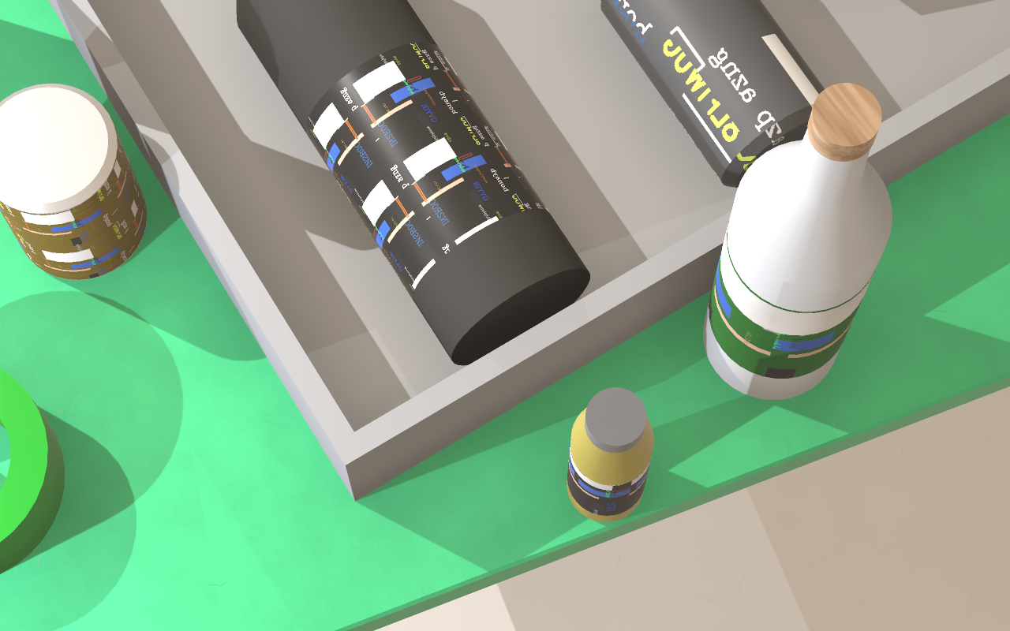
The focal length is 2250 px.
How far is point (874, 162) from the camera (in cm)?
122.5
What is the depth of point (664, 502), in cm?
122.4
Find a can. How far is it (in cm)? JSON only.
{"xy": [68, 183], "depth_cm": 116.7}
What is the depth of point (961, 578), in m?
2.073
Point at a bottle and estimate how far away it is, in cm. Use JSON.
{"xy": [609, 456], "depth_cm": 111.7}
